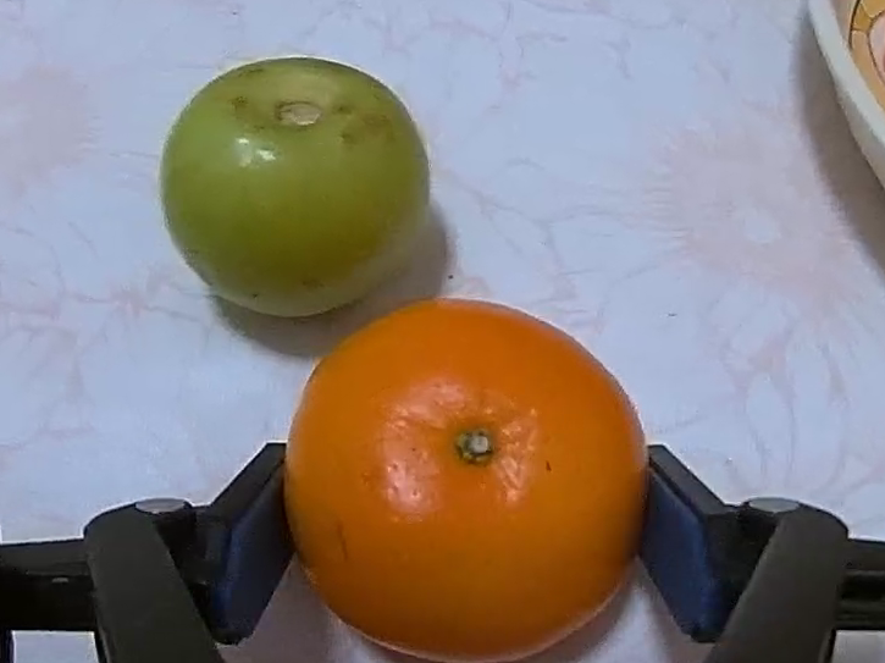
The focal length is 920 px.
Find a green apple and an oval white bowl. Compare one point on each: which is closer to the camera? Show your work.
Green apple: at (296, 199), depth ≈ 15.7 cm
Oval white bowl: at (851, 71), depth ≈ 18.1 cm
Comparison: 15.7 < 18.1
Closer to the camera: green apple
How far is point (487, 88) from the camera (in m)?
0.224
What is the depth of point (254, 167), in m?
0.157
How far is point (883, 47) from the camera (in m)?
0.225
